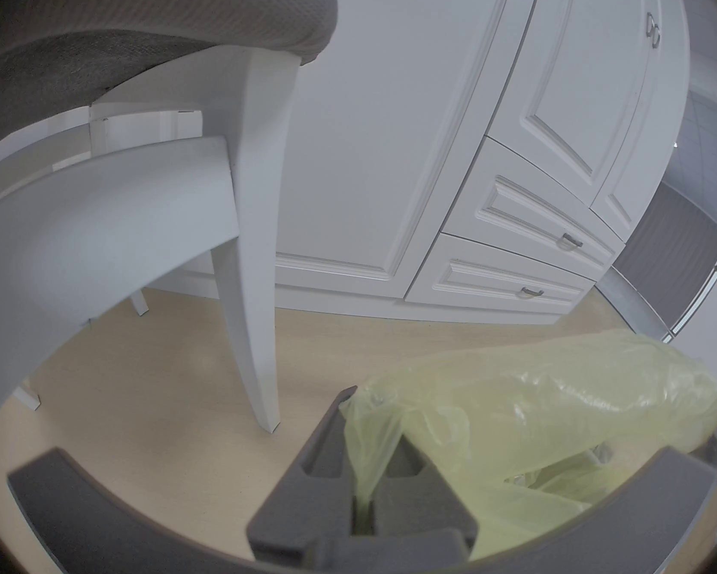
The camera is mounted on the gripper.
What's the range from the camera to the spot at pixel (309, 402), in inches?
14.2 inches.
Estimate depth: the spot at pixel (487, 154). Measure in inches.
11.4 inches.
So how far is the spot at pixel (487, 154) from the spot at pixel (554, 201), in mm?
220 millimeters.
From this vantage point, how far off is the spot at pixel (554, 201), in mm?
352 millimeters.
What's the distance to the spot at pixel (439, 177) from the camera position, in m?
0.316 meters.
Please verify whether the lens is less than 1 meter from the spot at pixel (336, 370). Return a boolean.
True
